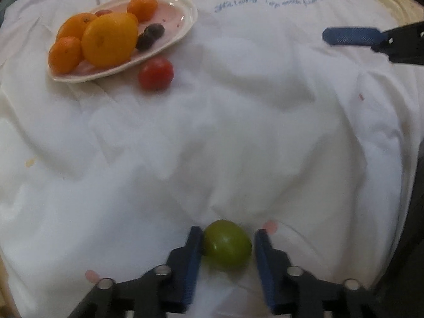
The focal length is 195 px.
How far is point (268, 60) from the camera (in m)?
0.17
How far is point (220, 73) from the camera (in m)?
0.17
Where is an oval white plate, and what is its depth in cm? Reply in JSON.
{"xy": [176, 35], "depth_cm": 15.6}
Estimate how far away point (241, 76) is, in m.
0.17
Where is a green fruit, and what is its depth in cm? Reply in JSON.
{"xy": [227, 249], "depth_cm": 10.7}
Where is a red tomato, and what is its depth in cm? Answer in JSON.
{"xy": [156, 73], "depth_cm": 14.0}
